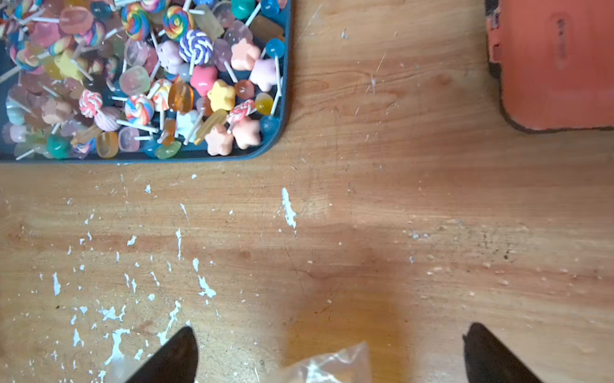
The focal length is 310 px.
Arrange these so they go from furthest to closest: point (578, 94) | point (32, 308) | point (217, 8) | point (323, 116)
point (32, 308) > point (217, 8) > point (323, 116) > point (578, 94)

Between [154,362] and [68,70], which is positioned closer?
[154,362]

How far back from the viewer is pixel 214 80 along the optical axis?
253 mm

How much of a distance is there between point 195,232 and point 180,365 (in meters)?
0.18

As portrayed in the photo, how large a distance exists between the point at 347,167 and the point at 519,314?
129mm

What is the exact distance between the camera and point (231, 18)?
0.25 meters

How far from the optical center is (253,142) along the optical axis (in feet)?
0.78

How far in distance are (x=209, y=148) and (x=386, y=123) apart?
136 millimetres

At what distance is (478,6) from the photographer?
18.4 centimetres

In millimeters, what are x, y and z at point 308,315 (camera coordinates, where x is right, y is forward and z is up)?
(2, 224, -79)

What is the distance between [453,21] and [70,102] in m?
0.35

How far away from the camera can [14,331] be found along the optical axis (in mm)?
351

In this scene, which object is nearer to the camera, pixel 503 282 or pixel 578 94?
pixel 578 94

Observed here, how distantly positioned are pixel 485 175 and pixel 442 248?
49 millimetres

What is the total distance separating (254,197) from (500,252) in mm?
171

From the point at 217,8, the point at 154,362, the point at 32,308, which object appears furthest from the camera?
the point at 32,308

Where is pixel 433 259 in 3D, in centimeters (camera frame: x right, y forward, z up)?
(7.9, 19.2, -3.9)

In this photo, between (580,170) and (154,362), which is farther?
(580,170)

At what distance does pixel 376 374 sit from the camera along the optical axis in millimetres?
203

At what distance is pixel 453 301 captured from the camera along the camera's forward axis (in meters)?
0.19

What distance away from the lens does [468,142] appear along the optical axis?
18.6cm

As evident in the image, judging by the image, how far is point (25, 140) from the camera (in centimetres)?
35.4

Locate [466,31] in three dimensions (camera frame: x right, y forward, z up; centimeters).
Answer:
(10.3, 18.7, 9.7)
